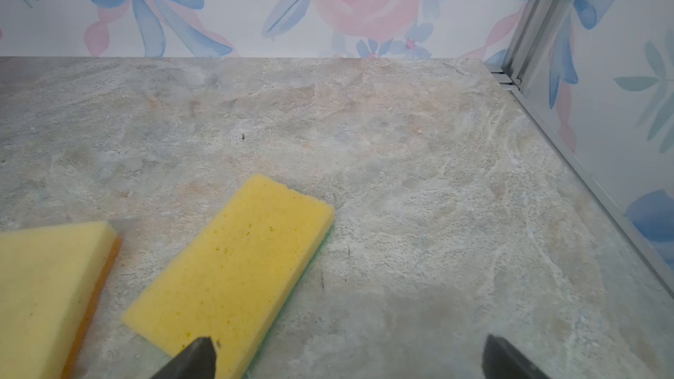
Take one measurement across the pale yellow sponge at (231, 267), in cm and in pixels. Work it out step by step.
Physical size ~ 6.9 cm
Edge pixels: (191, 241), (283, 302)
Size in pixels = sqrt((283 - 191)**2 + (302 - 241)**2) = 110 px
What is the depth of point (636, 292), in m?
0.20
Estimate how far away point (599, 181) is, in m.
0.32
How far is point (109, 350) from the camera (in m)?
0.16
